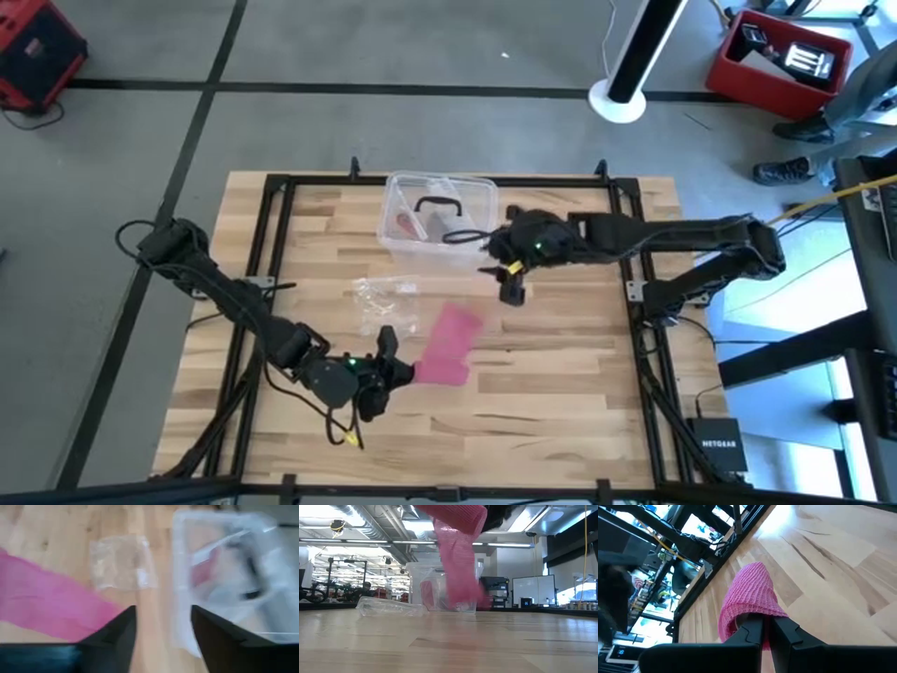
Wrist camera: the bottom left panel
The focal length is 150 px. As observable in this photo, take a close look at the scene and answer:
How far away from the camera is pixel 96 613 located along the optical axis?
1.067 feet

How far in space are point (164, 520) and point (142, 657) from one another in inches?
16.05

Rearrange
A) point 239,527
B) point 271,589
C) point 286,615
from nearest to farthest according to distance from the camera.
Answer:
point 271,589 < point 239,527 < point 286,615

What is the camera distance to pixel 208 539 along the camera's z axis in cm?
25.5

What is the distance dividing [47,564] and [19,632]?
159 millimetres

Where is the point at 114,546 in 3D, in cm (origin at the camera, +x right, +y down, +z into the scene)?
(-9.4, -11.5, 41.4)

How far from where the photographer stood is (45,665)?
3.5 centimetres

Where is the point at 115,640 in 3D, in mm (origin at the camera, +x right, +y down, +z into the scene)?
(-14, 22, 65)

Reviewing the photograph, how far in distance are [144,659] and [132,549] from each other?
0.903 feet

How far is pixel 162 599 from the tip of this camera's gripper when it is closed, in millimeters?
252

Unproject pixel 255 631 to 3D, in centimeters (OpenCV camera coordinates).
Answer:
(25.2, 10.2, 35.6)

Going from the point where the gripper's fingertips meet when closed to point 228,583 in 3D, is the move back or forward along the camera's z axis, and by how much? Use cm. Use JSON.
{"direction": "forward", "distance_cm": 10.7}

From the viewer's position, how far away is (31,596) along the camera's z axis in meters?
0.324

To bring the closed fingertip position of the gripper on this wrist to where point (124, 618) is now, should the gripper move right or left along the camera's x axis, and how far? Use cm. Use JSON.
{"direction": "left", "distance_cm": 2.4}

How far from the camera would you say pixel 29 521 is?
0.416 metres

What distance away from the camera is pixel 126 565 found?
38.9 centimetres

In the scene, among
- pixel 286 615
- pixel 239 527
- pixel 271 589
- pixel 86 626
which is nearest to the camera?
pixel 271 589

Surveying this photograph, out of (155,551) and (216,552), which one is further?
(155,551)

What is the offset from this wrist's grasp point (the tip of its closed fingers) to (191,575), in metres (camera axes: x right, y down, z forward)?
(0.050, -0.037, 0.106)

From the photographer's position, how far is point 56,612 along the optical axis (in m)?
0.316

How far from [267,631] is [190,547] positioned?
0.290 m

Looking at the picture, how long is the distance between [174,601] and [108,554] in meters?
0.207

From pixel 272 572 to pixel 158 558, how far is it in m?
0.253

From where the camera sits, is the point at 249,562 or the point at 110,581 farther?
the point at 110,581

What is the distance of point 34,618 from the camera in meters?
0.305

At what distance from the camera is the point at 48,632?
296 millimetres

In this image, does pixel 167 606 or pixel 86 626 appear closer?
pixel 86 626
